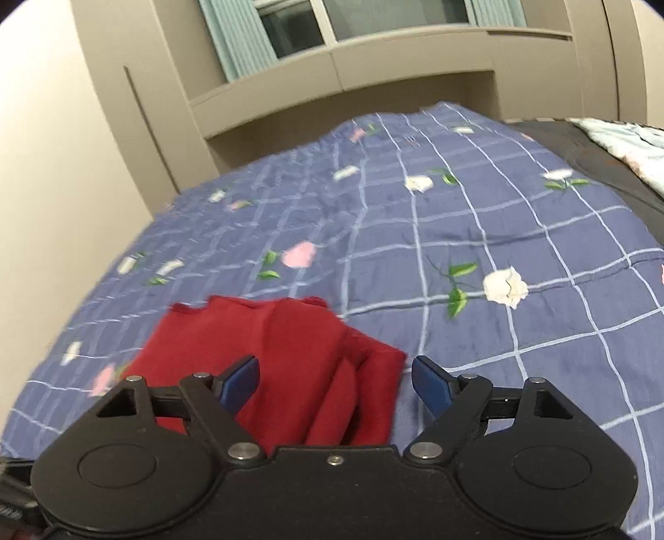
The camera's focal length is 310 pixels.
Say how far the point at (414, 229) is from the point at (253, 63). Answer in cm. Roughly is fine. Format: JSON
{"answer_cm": 167}

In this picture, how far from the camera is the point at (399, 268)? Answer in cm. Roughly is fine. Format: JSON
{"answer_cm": 27}

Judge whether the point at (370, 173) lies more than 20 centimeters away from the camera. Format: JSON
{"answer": true}

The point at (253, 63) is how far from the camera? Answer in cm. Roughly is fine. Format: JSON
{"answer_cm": 136}

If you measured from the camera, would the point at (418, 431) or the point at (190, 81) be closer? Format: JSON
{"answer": "point at (418, 431)"}

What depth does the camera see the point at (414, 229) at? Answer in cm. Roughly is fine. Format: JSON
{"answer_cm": 31}

